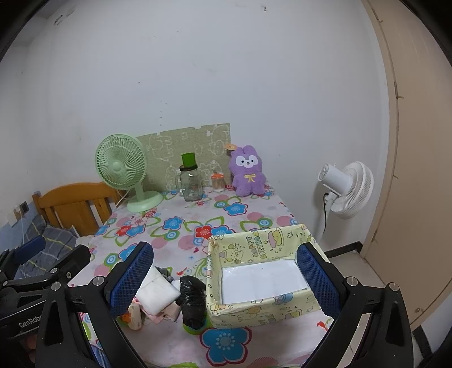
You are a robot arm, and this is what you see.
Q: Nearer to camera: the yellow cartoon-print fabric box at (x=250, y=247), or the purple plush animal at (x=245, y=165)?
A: The yellow cartoon-print fabric box is in front.
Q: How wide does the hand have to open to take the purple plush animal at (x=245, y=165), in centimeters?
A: 11.9 centimeters wide.
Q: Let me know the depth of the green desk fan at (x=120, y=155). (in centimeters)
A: Its depth is about 51.2 centimeters.
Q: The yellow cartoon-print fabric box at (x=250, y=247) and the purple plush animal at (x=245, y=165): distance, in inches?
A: That's roughly 16.4 inches.
